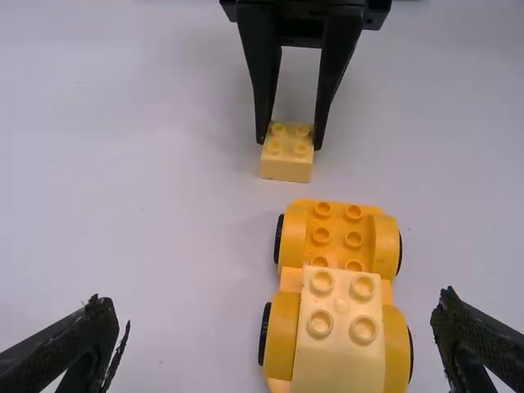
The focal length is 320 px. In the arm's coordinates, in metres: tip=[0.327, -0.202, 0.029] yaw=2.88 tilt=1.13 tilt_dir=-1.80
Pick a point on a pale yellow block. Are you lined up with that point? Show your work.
Pale yellow block: pixel (340, 335)
Spot straight below the gripper: (277, 347)
Gap right in the image ≈ 0.023 m
Gap up in the image ≈ 0.002 m
Image right, in the arm's axes = (cos(yaw), sin(yaw)) = (cos(2.88), sin(2.88)) = (-0.966, 0.259)
Image up, in the arm's axes = (-sin(yaw), cos(yaw)) = (-0.259, -0.966)
Move = gap right × image right + gap up × image up = 0.023 × (-0.966, 0.259) + 0.002 × (-0.259, -0.966) = (-0.023, 0.004) m
New position = tip + move = (0.327, -0.202) + (-0.023, 0.004) = (0.304, -0.198) m
Length of the move = √((-0.023)² + 0.004²) = 0.023 m
Lined up (within 0.02 m)? 0.023 ≥ 0.02, so no
